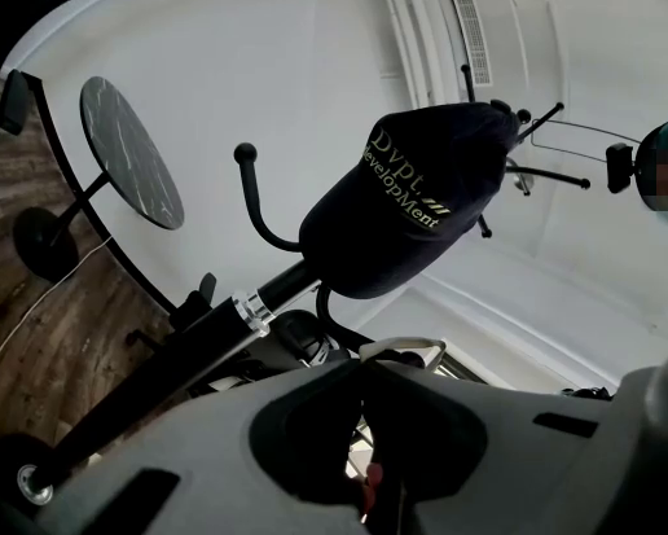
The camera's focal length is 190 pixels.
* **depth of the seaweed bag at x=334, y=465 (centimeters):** Not visible.
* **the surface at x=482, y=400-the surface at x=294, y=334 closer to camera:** surface at x=482, y=400
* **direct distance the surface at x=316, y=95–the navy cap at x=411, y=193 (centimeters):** 167.5
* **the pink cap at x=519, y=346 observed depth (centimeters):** Not in frame.
